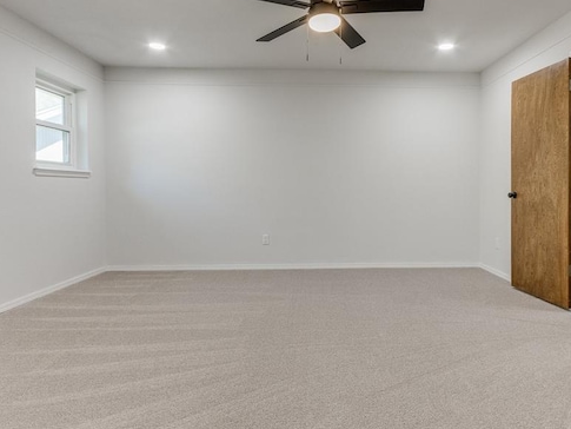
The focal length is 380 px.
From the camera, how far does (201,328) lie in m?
2.87

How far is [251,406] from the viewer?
183cm

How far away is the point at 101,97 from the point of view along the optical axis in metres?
4.80

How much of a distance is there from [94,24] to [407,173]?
12.1 feet

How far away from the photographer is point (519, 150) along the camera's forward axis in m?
3.54

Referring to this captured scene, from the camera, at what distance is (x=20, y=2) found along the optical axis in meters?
3.12

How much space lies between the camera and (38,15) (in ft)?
11.0

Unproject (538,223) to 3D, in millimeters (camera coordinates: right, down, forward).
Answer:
(2288, 80, 3301)

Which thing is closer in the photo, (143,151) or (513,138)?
(513,138)

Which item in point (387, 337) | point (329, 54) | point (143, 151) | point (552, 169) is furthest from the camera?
point (143, 151)

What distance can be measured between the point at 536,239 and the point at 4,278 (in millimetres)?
4559

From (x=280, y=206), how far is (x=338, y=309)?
6.34ft

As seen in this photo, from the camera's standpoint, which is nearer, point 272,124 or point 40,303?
point 40,303

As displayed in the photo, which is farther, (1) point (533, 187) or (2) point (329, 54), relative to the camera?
(2) point (329, 54)

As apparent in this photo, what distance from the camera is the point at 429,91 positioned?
4.66 metres

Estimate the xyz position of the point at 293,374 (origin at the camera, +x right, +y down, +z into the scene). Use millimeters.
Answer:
(52, 843, 2116)

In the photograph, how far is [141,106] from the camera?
4842 mm

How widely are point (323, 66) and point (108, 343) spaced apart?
361cm

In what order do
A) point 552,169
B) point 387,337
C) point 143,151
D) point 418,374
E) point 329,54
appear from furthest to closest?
point 143,151 > point 329,54 > point 552,169 > point 387,337 > point 418,374

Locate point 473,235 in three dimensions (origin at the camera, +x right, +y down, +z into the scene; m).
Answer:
(2.41, 0.26, 4.74)

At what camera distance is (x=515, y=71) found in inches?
148

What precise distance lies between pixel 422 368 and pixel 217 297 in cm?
207

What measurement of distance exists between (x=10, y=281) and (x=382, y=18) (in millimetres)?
3793
